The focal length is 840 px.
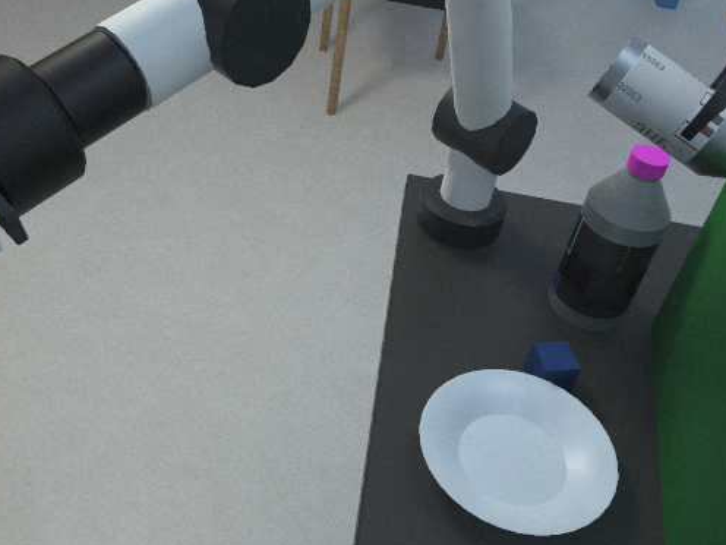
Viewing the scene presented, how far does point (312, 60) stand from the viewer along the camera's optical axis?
2628 millimetres

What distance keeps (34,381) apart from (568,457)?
120.9cm

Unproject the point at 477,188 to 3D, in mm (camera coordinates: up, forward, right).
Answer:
(77, 774, 105)

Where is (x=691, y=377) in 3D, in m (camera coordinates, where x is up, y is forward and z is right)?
(-0.076, 0.621, 0.240)

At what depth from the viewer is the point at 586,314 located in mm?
733

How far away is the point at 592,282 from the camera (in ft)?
2.335

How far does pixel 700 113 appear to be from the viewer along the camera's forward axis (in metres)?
0.705

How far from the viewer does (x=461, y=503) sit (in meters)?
0.568

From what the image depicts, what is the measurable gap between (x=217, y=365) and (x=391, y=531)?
3.695 feet

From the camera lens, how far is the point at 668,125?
2.396ft

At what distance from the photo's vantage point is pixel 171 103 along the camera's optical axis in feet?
7.668

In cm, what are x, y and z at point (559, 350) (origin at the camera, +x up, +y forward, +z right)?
(-6.3, 67.7, 15.7)

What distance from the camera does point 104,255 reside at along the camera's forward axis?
6.036 ft

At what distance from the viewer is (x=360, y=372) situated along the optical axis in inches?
66.55
